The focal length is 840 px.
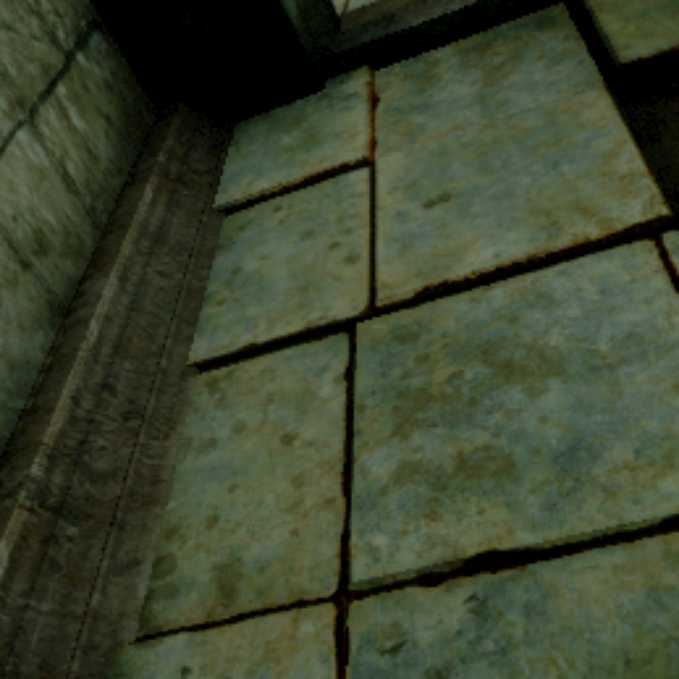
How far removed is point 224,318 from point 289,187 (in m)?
0.65

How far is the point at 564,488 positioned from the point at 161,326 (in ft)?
4.45

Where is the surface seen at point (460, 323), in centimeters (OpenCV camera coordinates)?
(30, -5, 206)

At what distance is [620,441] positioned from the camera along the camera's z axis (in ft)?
5.36

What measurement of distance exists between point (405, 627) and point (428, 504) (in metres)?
0.25

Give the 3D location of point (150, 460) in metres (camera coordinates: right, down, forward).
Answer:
(-0.47, 0.29, 2.14)

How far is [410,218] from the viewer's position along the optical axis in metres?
2.45

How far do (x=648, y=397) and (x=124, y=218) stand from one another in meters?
1.82

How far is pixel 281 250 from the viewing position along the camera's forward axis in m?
2.65

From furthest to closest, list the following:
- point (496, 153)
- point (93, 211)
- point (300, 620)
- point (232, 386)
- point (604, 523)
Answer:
point (93, 211), point (496, 153), point (232, 386), point (300, 620), point (604, 523)

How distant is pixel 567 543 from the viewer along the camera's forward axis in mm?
1539

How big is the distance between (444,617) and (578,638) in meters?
0.24

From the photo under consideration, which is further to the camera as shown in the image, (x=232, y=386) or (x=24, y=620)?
(x=232, y=386)

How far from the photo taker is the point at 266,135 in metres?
3.28

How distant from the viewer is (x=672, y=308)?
183 centimetres

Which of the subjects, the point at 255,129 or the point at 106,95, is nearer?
the point at 106,95

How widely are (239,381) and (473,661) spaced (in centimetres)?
105

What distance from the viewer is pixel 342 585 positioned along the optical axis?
5.51ft

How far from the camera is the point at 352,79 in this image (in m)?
3.34

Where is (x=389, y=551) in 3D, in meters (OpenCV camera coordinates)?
(0.10, 0.41, 1.67)

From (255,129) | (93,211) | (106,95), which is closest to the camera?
(93,211)

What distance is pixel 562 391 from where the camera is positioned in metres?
1.78

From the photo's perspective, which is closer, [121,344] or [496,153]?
[121,344]
